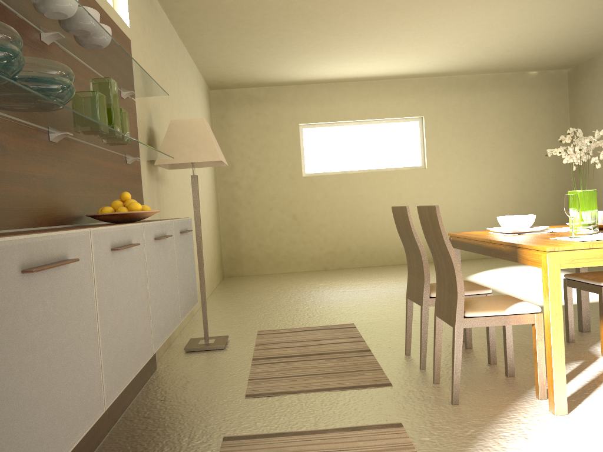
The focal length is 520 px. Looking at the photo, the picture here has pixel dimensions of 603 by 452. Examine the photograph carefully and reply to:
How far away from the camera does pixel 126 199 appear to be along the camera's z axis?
2.46m

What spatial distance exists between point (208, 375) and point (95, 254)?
6.53 feet

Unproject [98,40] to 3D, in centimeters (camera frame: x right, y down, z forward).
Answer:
(-88, -80, 226)

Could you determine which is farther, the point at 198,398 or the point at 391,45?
the point at 391,45

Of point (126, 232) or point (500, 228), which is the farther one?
point (500, 228)

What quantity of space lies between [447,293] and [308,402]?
0.95m

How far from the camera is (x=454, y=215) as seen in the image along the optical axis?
27.9ft

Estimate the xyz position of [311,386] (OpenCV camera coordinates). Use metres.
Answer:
(0.06, 0.94, 3.06)

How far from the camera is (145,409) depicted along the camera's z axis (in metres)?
2.87

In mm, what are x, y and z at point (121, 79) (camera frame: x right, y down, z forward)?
(-1010, -819, 2923)

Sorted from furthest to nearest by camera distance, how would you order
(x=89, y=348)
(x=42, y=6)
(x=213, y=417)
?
1. (x=213, y=417)
2. (x=42, y=6)
3. (x=89, y=348)

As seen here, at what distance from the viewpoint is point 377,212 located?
8455 millimetres

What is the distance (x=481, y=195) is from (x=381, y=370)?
5.96 meters

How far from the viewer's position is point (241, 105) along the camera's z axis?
8.31m

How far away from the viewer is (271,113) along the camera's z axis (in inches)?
328

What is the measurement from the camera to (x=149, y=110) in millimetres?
4087

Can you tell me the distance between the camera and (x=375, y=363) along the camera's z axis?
11.2ft

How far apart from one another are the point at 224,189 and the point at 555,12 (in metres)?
5.10

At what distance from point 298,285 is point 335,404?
4.31 metres

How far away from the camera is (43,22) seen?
201 centimetres

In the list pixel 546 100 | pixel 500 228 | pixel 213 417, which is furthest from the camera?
pixel 546 100

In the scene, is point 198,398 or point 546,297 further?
point 198,398

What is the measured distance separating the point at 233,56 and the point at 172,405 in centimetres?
480
